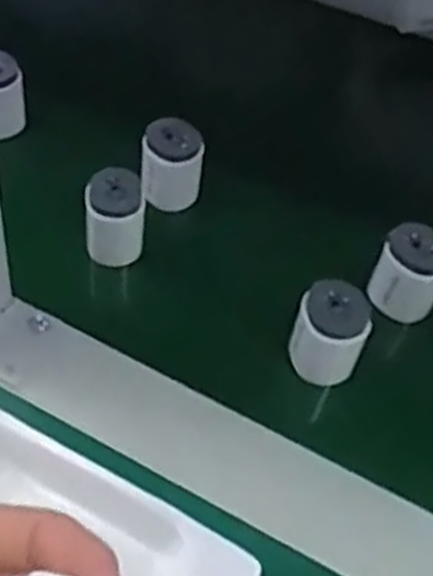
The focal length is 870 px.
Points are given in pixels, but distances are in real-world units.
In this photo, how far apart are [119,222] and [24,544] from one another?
0.555 ft

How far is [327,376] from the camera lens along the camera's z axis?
1.318ft

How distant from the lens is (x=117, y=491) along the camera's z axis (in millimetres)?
337

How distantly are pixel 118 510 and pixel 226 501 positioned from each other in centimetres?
5.1

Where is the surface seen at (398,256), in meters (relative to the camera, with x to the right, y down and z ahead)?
(0.082, -0.015, 0.410)

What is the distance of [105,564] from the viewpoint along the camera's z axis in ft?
0.906

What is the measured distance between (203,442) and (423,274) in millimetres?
126

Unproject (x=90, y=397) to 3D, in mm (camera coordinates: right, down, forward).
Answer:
(-56, 48, 382)

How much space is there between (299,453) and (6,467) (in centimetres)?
11.9

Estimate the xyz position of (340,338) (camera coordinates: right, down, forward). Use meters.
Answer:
(0.051, 0.021, 0.378)

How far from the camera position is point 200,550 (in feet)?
1.078

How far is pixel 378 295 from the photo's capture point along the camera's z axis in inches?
16.70

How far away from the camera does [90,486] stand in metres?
0.339

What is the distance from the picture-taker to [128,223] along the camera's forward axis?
0.406m

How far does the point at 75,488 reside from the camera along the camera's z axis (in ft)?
1.115

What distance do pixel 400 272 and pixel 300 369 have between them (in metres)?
0.064

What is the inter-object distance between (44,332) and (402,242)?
16.9cm

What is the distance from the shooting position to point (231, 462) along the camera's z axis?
369 mm
